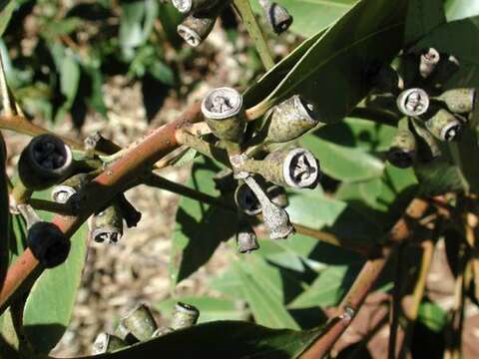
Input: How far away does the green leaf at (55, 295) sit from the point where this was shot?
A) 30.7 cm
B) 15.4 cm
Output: A
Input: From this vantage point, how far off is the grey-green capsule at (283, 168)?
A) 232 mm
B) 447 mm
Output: A
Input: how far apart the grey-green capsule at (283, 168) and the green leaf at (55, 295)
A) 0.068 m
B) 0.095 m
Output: B
